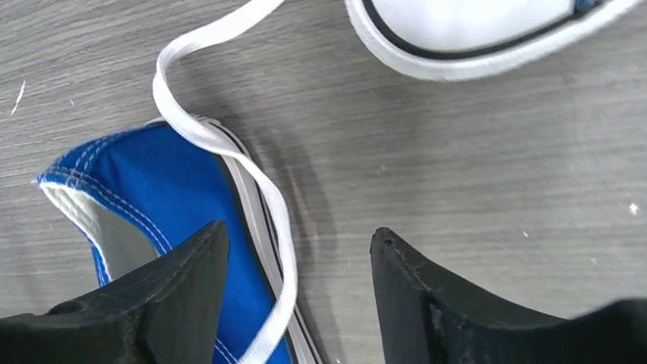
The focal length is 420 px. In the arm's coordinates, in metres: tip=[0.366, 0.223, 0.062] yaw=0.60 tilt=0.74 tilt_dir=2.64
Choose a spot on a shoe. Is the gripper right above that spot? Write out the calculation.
Shoe: at (461, 14)
Spot straight below the gripper: (340, 200)
Error right in the picture: about 0.048 m
Error up in the picture: about 0.072 m
Picture right, in the arm's axes = (cos(yaw), sin(yaw)) = (cos(0.60), sin(0.60)) = (0.825, 0.565)
Picture up, in the arm's axes = (-sin(yaw), cos(yaw)) = (-0.565, 0.825)
Move = error right * picture right + error up * picture up = 0.048 * (0.825, 0.565) + 0.072 * (-0.565, 0.825) = (-0.001, 0.087) m
Target = tip + move = (0.366, 0.223) + (-0.001, 0.087) = (0.365, 0.310) m
Length of the move = sqrt((-0.001)^2 + 0.087^2) = 0.087 m
Lined up (within 0.02 m)? 0.087 >= 0.02, so no
